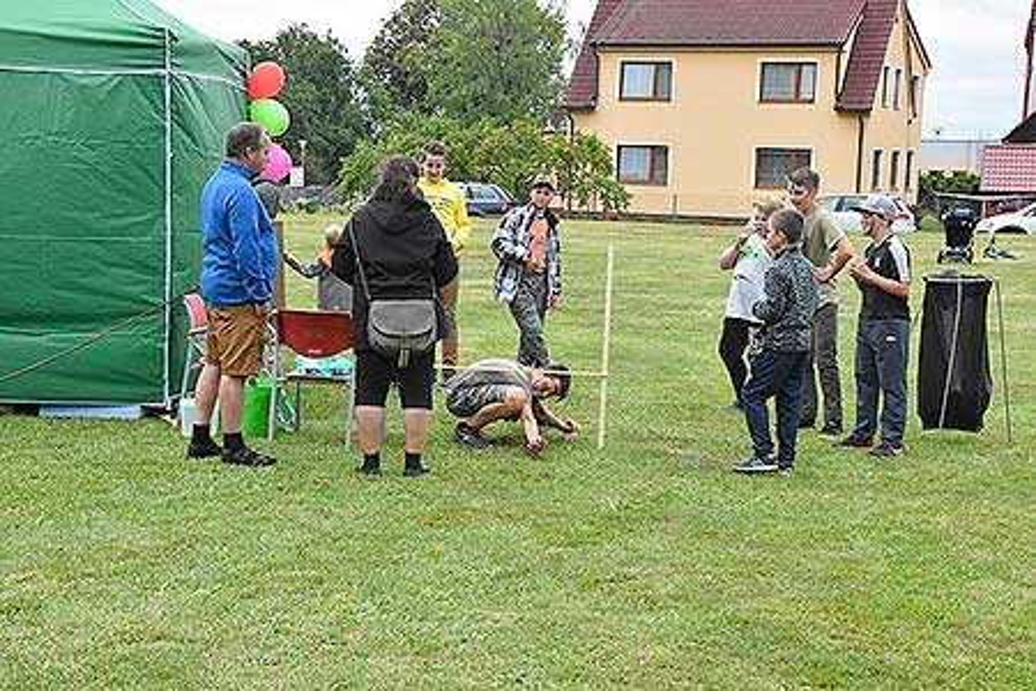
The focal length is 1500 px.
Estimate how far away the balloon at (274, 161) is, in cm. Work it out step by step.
Edges: (279, 145), (268, 180)
Actual span ≈ 24.9 cm
Span in the image = √((279 − 268)² + (180 − 145)²) = 37 px
Distance = focal length × actual span / span in the image = 1500 × 24.9 / 37 = 1009.5 cm
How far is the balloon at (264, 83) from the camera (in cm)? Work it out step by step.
Edges: (266, 61), (266, 99)
Actual span ≈ 25.8 cm
Span in the image = 99 − 61 = 38 px
Distance = focal length × actual span / span in the image = 1500 × 25.8 / 38 = 1018.4 cm
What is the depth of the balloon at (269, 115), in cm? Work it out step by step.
Edges: (249, 117), (290, 117)
Actual span ≈ 28.2 cm
Span in the image = 290 − 249 = 41 px
Distance = focal length × actual span / span in the image = 1500 × 28.2 / 41 = 1031.7 cm
